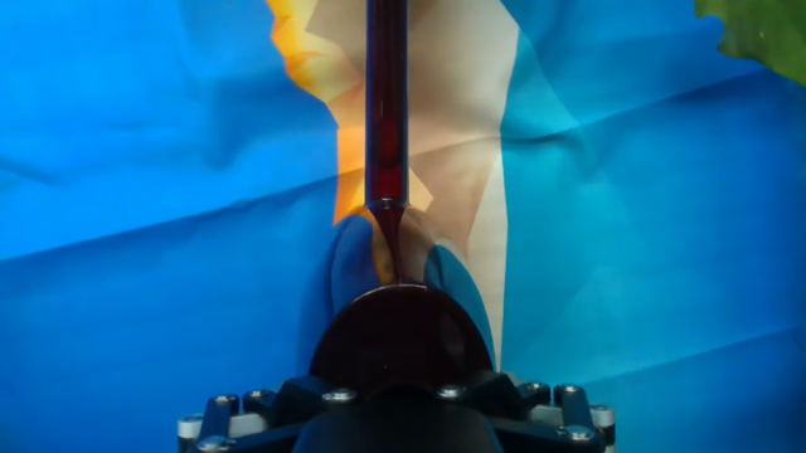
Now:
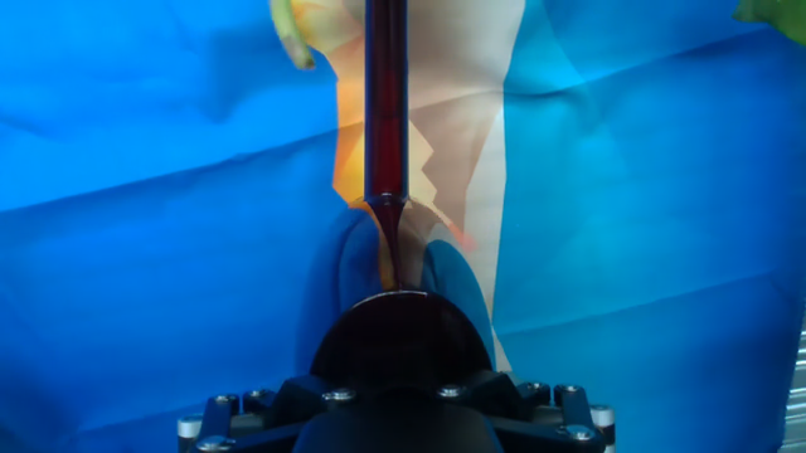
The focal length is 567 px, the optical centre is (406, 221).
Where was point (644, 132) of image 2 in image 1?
[645, 177]
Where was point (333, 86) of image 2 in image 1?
[333, 133]
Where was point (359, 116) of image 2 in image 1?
[359, 162]
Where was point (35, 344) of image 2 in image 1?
[21, 407]
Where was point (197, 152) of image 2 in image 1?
[197, 200]
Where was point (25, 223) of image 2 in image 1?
[22, 274]
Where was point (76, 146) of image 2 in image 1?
[78, 194]
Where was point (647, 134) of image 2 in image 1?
[649, 179]
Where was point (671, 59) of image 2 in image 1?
[666, 104]
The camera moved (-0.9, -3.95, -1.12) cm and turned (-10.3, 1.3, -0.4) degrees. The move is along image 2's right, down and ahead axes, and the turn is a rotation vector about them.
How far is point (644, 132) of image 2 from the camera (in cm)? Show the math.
Match in image 1: (645, 177)
Lens distortion: small
Corrected for the turn = (645, 177) rotated by (10.3, -1.3, 0.4) degrees = (638, 74)
Parallax in y = 74 - 132 = -58 px
Pixels from centre = 74 - 221 = -147 px
Depth = (focal length * move down - pixels from centre * move ahead) / parallax = (567 * (-3.95) - (-147) * (-1.12)) / (-58) = (-2239.65 - 164.64) / (-58) = -2404.29 / (-58) = 41.5 cm
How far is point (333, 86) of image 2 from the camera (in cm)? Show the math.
Match in image 1: (333, 133)
Lens distortion: small
Corrected for the turn = (333, 133) rotated by (10.3, -1.3, 0.4) degrees = (317, 23)
Parallax in y = 23 - 86 = -63 px
Pixels from centre = 23 - 221 = -198 px
Depth = (focal length * move down - pixels from centre * move ahead) / parallax = (567 * (-3.95) - (-198) * (-1.12)) / (-63) = (-2239.65 - 221.76) / (-63) = -2461.41 / (-63) = 39.1 cm
